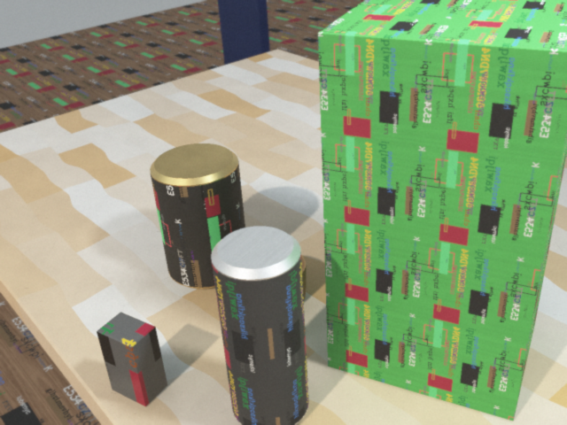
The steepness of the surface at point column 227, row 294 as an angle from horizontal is 90°.
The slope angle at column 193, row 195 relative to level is 90°.
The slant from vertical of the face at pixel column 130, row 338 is 89°.
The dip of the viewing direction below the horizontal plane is 31°.
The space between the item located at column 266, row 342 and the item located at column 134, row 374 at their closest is 0.05 m.
